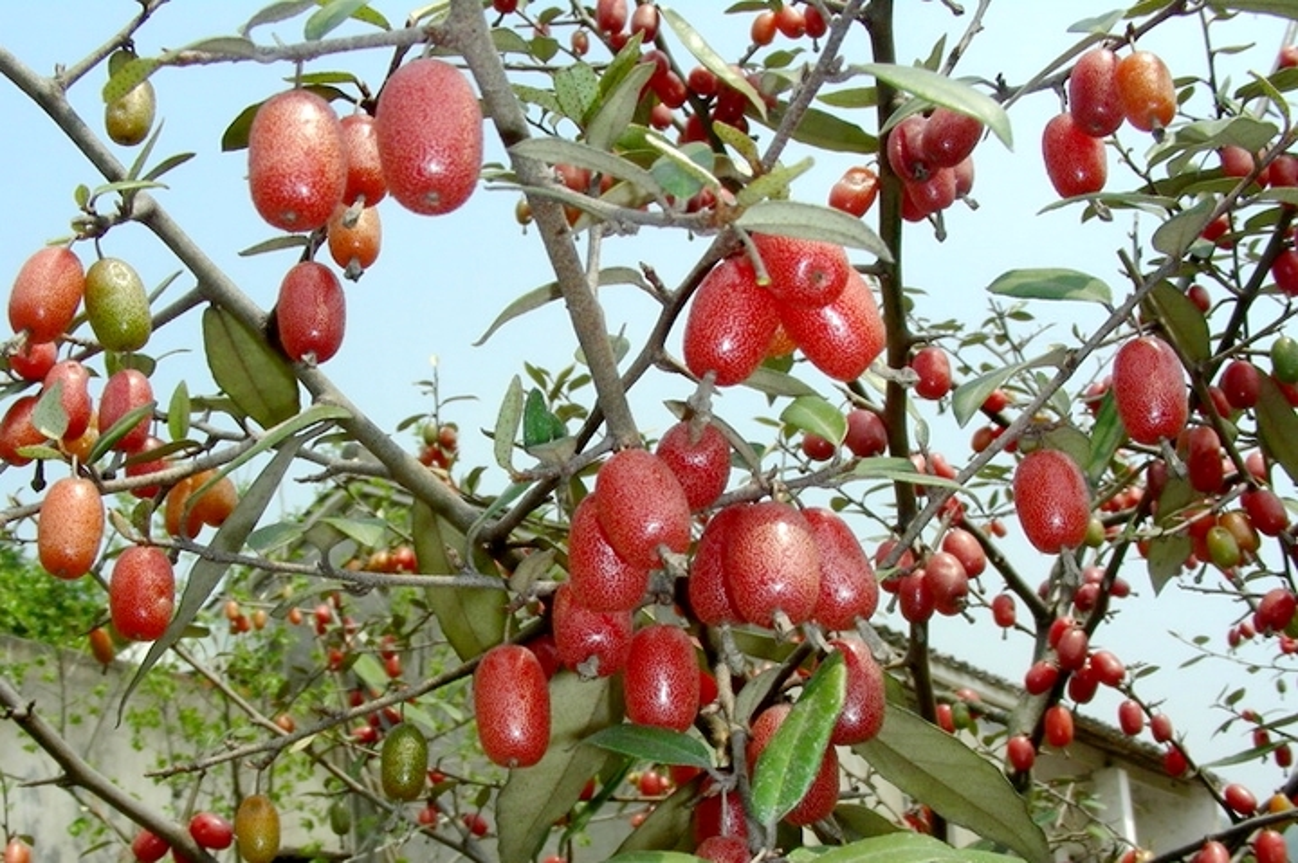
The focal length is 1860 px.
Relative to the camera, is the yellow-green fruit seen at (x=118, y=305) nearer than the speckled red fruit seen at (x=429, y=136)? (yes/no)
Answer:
No
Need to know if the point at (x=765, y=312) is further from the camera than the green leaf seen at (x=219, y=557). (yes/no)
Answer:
No
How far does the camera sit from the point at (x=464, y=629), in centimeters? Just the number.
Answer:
34.3
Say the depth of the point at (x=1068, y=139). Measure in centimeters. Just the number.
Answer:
31.6
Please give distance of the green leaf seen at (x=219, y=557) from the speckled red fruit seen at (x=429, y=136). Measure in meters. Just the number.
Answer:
0.093
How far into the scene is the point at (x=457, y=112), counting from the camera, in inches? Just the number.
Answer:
8.7
